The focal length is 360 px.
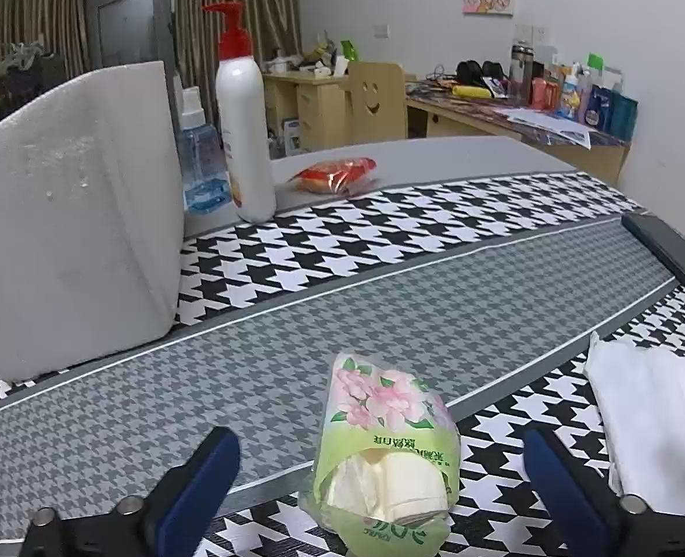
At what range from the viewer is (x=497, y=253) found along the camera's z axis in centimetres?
25.6

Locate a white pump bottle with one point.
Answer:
[244,114]

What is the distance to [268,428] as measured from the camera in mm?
152

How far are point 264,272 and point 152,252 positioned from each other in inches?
3.30

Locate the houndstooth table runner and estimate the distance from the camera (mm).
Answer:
(436,224), 295 mm

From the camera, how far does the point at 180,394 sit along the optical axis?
6.69 inches

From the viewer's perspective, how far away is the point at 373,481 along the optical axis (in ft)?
0.35

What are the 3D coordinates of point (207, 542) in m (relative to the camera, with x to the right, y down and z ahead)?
(-0.059, 0.103, 0.108)

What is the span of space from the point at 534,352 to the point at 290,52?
3815mm

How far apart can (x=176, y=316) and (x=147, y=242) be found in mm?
58

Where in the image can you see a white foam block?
[58, 213]

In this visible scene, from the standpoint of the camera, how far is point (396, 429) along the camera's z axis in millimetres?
126

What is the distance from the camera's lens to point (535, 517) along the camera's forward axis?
0.346 feet

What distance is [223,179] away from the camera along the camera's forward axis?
343mm

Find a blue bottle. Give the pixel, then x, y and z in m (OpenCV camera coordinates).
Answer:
(201,154), at (-0.140, -0.124, 0.319)

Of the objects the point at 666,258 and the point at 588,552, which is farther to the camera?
the point at 666,258

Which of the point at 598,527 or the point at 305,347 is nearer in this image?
the point at 598,527

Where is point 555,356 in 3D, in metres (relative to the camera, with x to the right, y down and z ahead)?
(0.120, 0.042, 0.174)

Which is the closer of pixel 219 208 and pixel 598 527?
pixel 598 527

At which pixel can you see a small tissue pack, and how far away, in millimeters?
(390, 445), 118 millimeters

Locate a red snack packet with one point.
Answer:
[334,175]

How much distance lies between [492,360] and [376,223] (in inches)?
6.36

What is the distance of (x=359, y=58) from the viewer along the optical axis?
2196mm
